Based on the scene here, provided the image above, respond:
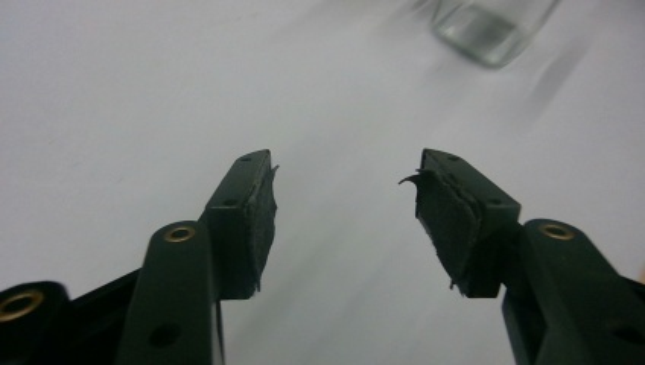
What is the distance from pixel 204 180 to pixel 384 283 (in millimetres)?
120

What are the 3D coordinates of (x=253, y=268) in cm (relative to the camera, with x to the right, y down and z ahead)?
(-1.6, 2.1, 7.9)

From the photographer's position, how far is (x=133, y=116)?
0.22 metres

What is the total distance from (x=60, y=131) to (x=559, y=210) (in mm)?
320

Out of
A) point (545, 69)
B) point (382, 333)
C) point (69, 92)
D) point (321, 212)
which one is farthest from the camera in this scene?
point (545, 69)

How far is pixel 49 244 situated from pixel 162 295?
0.17 m

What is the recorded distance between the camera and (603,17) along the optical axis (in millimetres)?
302

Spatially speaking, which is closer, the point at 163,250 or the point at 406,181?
the point at 163,250

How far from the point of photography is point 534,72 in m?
0.26

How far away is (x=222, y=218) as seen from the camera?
0.07m

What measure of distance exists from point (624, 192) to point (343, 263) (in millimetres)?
193

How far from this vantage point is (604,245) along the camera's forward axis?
0.20 meters

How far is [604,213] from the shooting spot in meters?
0.21

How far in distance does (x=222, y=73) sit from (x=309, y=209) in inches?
4.85

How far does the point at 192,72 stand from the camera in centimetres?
23.8

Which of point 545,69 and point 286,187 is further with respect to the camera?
point 545,69

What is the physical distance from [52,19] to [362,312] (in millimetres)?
317

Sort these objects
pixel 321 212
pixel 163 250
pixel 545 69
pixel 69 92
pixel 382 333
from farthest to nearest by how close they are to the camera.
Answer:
pixel 545 69 > pixel 69 92 > pixel 321 212 > pixel 382 333 > pixel 163 250

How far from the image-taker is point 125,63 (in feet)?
0.79

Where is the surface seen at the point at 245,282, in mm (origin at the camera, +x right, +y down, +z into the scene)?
(-18, 24, 79)

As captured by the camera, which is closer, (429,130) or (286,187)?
(286,187)

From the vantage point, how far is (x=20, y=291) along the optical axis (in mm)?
61

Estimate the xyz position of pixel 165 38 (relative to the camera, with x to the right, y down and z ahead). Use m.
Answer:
(-0.120, -0.111, 0.253)
